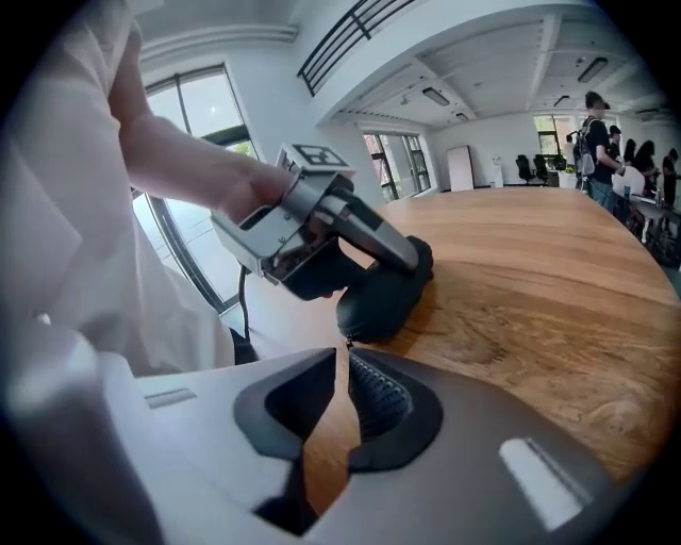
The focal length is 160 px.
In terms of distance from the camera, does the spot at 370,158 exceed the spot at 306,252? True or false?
true

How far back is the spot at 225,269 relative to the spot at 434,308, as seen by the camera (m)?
2.2

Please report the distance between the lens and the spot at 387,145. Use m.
3.5

